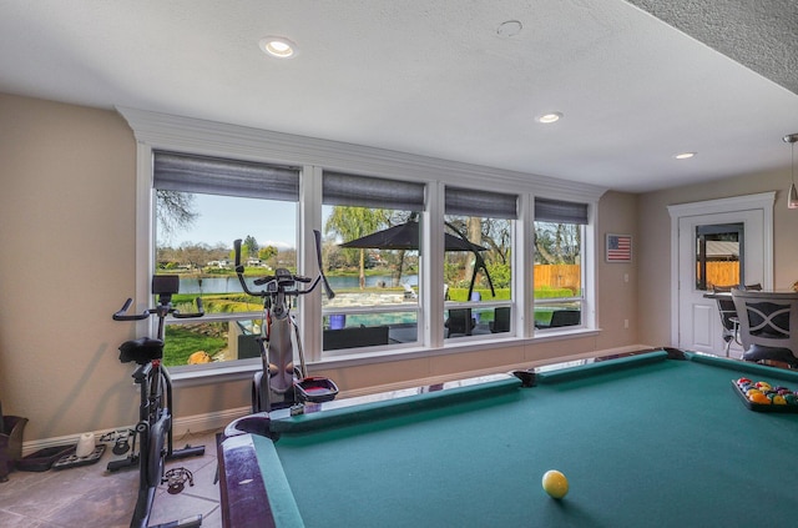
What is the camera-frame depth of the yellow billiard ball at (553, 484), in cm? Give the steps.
Edges: (555, 469), (555, 499)
Actual size across the view ≈ 7.2 cm
Apparent size = 499 - 469 = 30 px
Focal length ≈ 370 px
Distance from the camera = focal length * actual size / apparent size = 370 * 7.2 / 30 = 88.8 cm
